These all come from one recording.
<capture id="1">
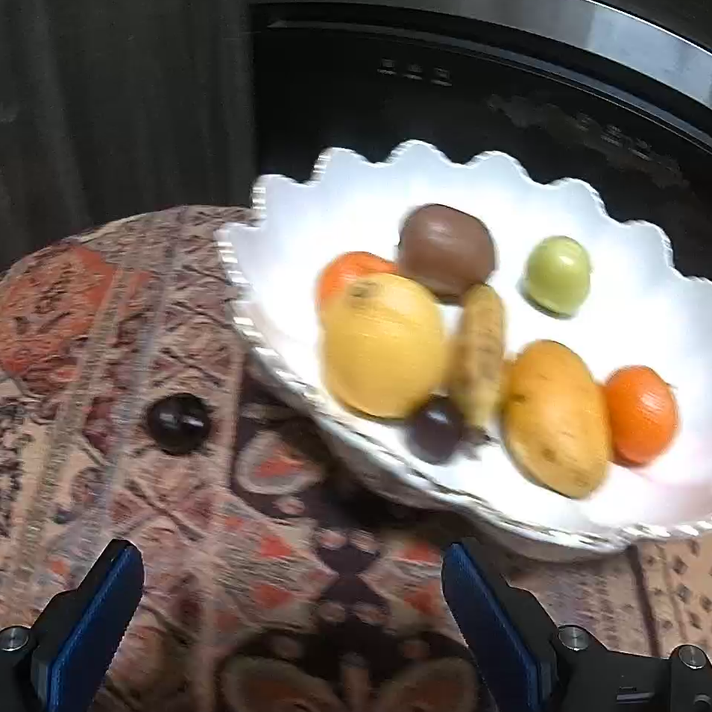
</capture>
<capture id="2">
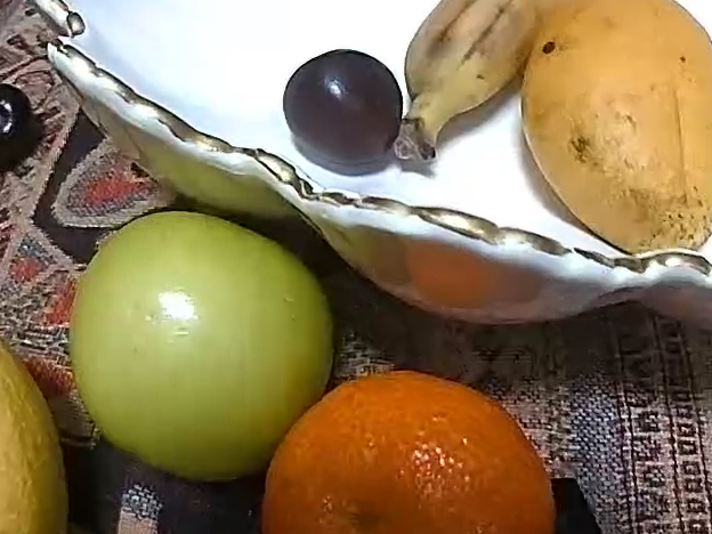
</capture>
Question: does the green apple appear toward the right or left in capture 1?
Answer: Right.

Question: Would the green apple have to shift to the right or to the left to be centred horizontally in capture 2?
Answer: Right.

